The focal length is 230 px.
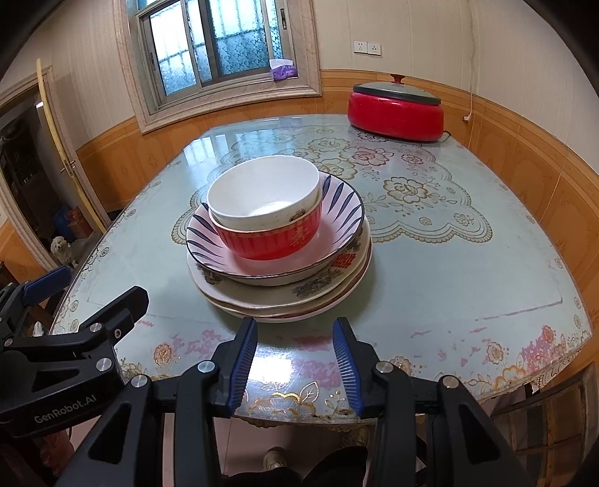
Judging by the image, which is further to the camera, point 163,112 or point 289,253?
point 163,112

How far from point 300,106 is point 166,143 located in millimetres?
1071

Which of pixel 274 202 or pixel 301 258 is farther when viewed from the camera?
pixel 274 202

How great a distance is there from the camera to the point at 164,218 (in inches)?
15.24

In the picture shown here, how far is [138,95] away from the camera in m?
1.09

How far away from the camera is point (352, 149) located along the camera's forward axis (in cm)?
50.3

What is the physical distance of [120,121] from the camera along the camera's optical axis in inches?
48.33

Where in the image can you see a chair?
(549, 423)

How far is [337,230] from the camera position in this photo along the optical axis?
0.789ft

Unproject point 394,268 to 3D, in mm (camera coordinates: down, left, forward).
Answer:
(10, -121, 260)

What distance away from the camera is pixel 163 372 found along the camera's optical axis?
195 mm

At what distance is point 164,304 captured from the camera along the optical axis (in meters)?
0.26

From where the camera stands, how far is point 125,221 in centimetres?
40.8

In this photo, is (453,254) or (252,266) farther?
(453,254)

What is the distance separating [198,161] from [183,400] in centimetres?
64.8

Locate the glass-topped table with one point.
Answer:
(449, 262)

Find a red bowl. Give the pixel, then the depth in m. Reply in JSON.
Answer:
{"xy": [273, 240], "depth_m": 0.193}

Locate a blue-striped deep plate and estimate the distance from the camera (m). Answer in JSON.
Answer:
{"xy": [340, 209], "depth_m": 0.246}

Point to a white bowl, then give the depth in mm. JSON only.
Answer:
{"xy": [262, 194], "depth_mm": 248}

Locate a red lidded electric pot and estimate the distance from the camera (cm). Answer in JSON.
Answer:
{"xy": [397, 108], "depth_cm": 47.2}

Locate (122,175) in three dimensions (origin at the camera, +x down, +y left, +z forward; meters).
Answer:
(-0.814, 1.650, 1.628)

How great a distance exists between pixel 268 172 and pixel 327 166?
9.57 inches

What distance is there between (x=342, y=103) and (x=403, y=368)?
1.51 metres
